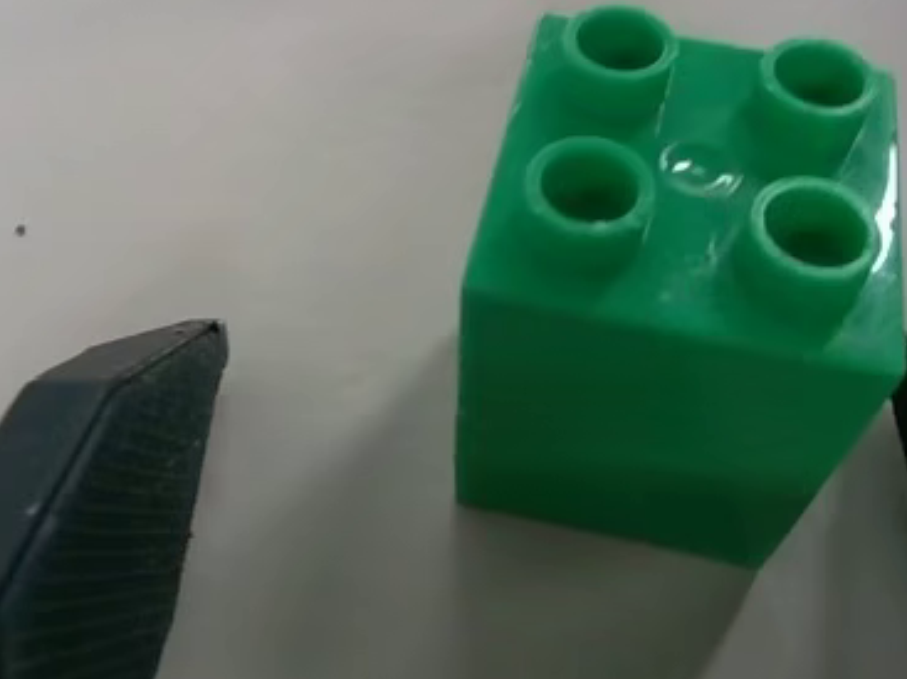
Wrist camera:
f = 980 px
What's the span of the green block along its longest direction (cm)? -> I'd guess 4.7 cm.
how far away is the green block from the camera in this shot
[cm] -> Looks like 7.2 cm.
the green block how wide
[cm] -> About 3.2 cm.
